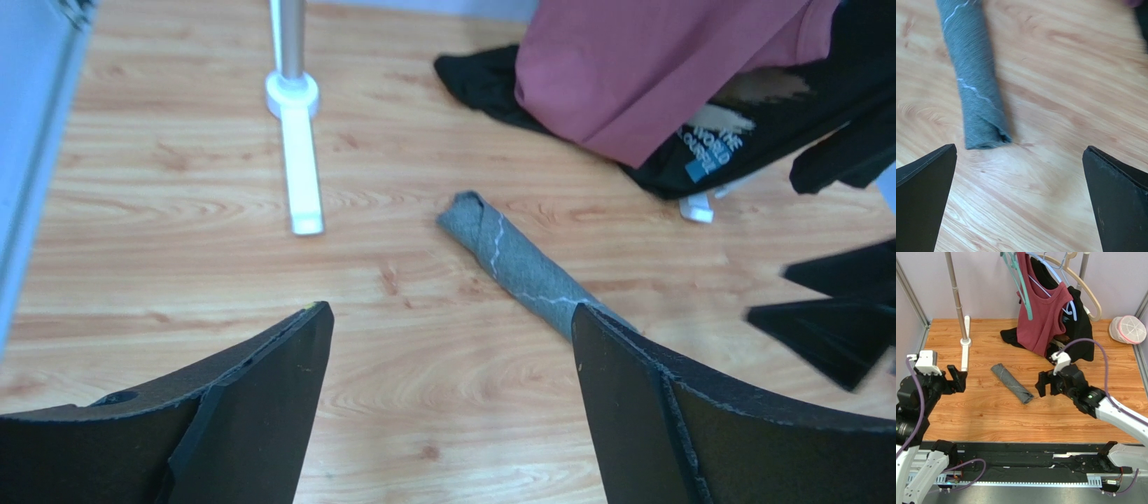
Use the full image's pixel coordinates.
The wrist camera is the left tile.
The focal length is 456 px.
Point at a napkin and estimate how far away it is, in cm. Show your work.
Location: (515, 257)
Edge pixels: (512, 296), (546, 256)
Size in pixels = √((546 - 512)² + (296 - 256)²) = 52 px
Physical size ≈ 5.6 cm
Depth = focal length × physical size / size in pixels = 456 × 5.6 / 52 = 49.1 cm
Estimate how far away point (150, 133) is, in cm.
48.4
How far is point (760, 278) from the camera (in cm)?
58.1
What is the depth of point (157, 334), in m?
0.403
